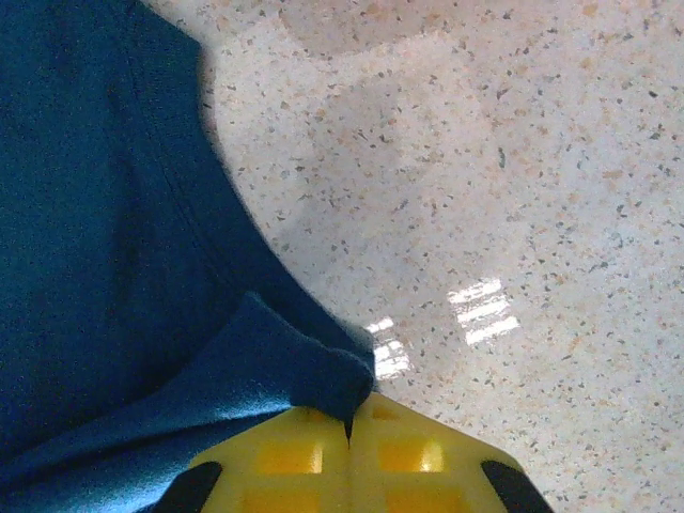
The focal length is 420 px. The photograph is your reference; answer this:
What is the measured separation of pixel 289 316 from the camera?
18.7cm

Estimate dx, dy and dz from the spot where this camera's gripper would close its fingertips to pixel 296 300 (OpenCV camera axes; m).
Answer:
(-0.022, -0.017, 0.093)

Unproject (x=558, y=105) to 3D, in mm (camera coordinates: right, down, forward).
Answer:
(81, -59, 157)

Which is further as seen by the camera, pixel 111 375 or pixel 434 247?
pixel 111 375

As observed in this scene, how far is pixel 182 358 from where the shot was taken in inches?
7.64

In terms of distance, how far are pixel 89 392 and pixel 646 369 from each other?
0.26 meters

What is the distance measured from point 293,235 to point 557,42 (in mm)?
123

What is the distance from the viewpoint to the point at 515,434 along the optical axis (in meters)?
0.21

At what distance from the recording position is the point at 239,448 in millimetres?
67

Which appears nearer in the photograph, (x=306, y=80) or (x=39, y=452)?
(x=306, y=80)

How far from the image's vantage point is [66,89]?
0.16 meters

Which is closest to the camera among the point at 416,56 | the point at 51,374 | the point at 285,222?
the point at 416,56

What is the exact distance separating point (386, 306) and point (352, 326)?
1.8 cm

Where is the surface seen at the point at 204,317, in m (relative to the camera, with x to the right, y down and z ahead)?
(-0.063, 0.026, 0.189)

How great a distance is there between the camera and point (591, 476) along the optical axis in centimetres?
21.4

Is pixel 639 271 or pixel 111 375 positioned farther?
pixel 111 375

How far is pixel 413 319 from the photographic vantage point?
0.19 meters

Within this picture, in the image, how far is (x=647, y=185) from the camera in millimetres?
165

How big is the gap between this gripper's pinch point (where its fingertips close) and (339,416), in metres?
0.02

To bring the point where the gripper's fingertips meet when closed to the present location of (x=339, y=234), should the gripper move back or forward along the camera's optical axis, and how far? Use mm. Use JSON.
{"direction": "forward", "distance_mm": 84}

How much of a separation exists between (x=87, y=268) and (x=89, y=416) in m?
0.08

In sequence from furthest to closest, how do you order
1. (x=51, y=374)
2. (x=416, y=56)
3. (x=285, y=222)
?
1. (x=51, y=374)
2. (x=285, y=222)
3. (x=416, y=56)

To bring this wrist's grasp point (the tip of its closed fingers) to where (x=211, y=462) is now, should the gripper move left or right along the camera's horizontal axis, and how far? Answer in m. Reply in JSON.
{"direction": "left", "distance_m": 0.022}

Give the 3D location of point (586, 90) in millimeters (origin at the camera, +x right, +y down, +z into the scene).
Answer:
(91, -64, 155)

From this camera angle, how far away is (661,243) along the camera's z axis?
173 millimetres

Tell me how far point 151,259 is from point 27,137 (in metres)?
0.07

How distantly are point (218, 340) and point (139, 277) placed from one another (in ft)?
0.15
